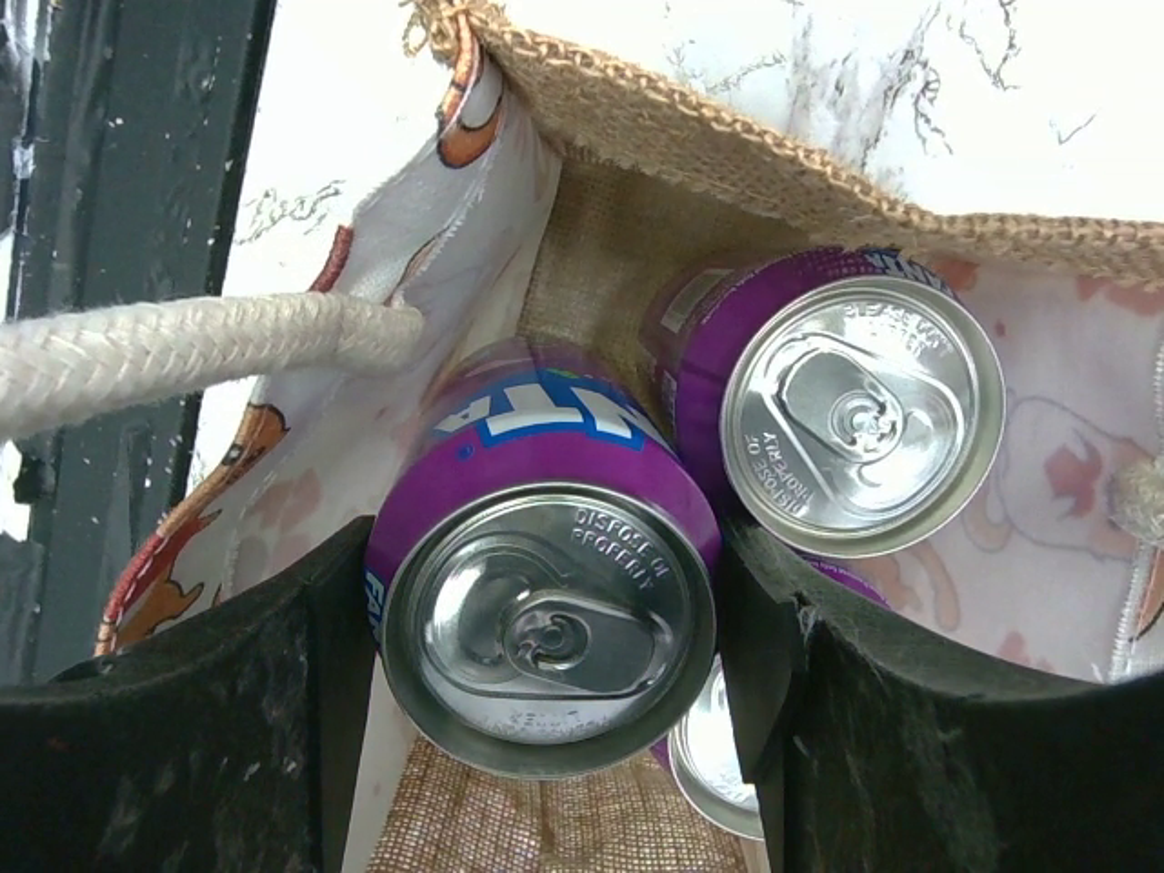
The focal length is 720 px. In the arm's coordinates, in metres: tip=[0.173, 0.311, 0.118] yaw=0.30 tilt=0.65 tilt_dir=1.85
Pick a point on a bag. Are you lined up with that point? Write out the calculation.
Bag: at (575, 177)
Where the gripper would land if it went straight down: (552, 527)
Gap right in the picture: about 0.007 m
Gap up in the picture: about 0.081 m
Picture right, in the arm's axes = (cos(yaw), sin(yaw)) = (cos(0.30), sin(0.30)) = (0.955, 0.296)
Picture up, in the arm's axes = (-sin(yaw), cos(yaw)) = (-0.296, 0.955)
Move = gap right * picture right + gap up * picture up = 0.007 * (0.955, 0.296) + 0.081 * (-0.296, 0.955) = (-0.017, 0.079) m
Target = tip + move = (0.173, 0.311) + (-0.017, 0.079) = (0.156, 0.390) m
Length of the move = sqrt((-0.017)^2 + 0.079^2) = 0.081 m
Lined up (within 0.02 m)? 0.081 >= 0.02, so no
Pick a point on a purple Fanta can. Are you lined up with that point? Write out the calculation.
Purple Fanta can: at (542, 546)
Where the gripper would land if it went straight down: (552, 527)
Gap right in the picture: about -0.001 m
Gap up in the picture: about 0.011 m (measured parallel to the ground, though from here the point appears below the landing spot)
Picture right, in the arm's axes = (cos(yaw), sin(yaw)) = (cos(0.30), sin(0.30)) = (0.955, 0.296)
Picture up, in the arm's axes = (-sin(yaw), cos(yaw)) = (-0.296, 0.955)
Move = gap right * picture right + gap up * picture up = -0.001 * (0.955, 0.296) + 0.011 * (-0.296, 0.955) = (-0.004, 0.010) m
Target = tip + move = (0.173, 0.311) + (-0.004, 0.010) = (0.169, 0.321) m
Length of the move = sqrt((-0.004)^2 + 0.010^2) = 0.011 m
Lined up (within 0.02 m)? 0.011 < 0.02, so yes
